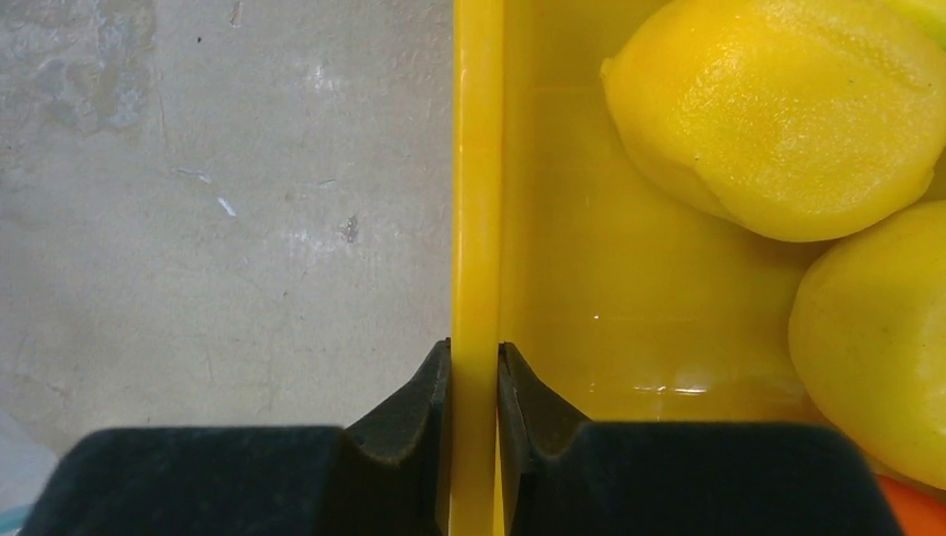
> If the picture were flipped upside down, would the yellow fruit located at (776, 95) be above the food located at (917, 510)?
no
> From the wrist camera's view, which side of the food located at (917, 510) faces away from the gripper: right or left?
right
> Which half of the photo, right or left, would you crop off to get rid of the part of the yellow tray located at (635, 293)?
right
